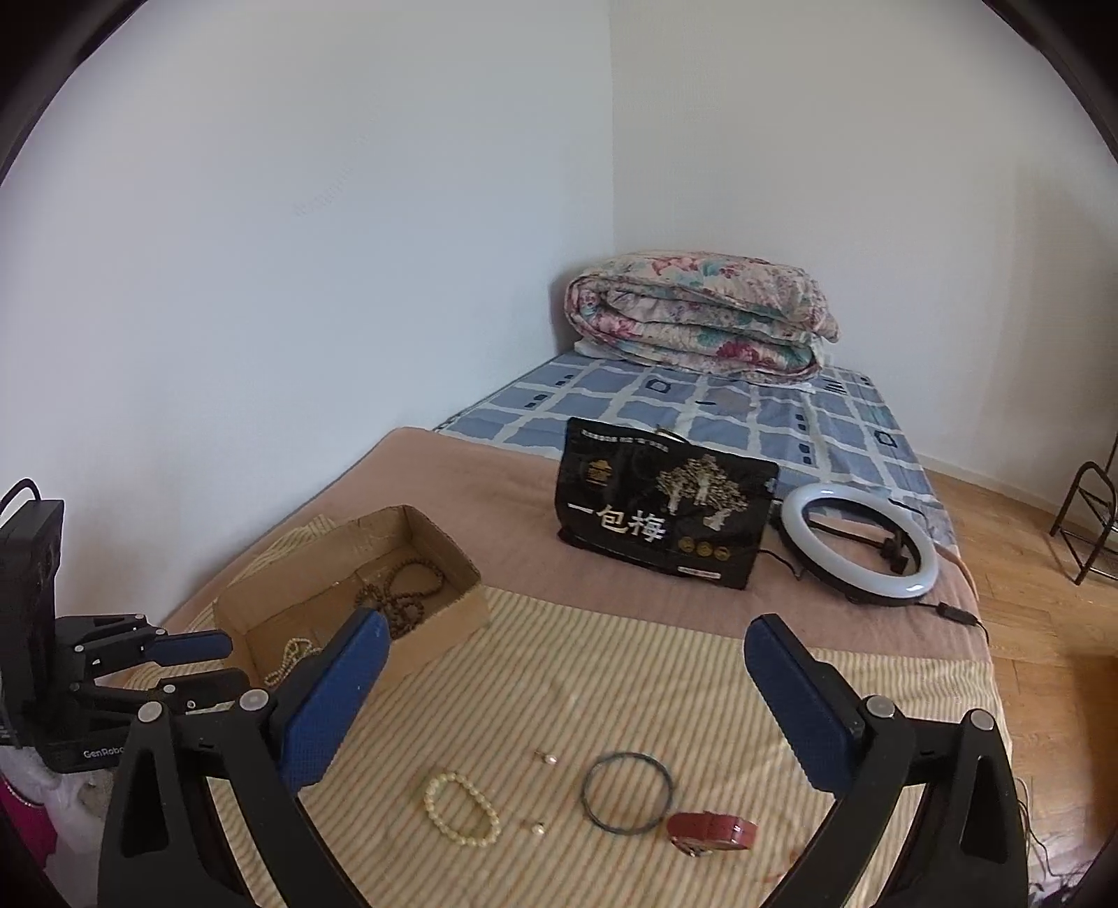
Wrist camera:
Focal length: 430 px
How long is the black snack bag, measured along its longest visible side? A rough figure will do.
23 cm.

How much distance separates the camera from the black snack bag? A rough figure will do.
46 cm.

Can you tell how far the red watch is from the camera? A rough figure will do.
20 cm.

